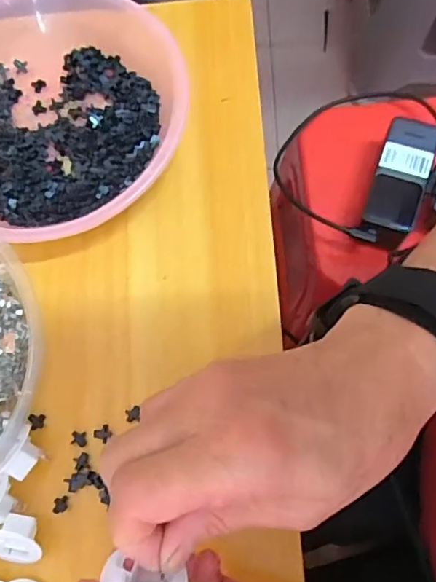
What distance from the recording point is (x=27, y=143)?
0.378 meters

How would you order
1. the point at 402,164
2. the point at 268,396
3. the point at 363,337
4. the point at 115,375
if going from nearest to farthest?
the point at 268,396 < the point at 363,337 < the point at 115,375 < the point at 402,164

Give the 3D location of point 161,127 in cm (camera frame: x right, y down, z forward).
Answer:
(-3.8, -10.6, 36.3)

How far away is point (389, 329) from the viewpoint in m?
0.218

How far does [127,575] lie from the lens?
19.7cm

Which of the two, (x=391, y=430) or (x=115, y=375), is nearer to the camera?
(x=391, y=430)

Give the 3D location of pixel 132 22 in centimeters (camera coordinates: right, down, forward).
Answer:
(-6.1, -18.5, 39.2)

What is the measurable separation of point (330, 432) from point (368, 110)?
563 mm

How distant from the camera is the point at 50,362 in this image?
328 millimetres

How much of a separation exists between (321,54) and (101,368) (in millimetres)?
887

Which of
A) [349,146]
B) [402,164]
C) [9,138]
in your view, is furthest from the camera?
[349,146]

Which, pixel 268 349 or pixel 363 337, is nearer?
pixel 363 337

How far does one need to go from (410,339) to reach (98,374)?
0.190 metres

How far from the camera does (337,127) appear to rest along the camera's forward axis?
2.173 ft

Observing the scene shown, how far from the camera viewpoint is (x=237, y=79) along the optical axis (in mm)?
404

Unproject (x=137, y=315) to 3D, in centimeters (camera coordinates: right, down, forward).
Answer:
(-5.1, 1.7, 33.6)

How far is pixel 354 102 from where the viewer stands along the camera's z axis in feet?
2.211

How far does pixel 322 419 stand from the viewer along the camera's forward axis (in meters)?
0.184

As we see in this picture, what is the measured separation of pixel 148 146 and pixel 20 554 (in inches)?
10.24

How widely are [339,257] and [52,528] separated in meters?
0.431

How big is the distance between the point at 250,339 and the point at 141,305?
7.2cm

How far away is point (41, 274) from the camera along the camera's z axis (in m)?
0.349

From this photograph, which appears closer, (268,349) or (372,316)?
(372,316)
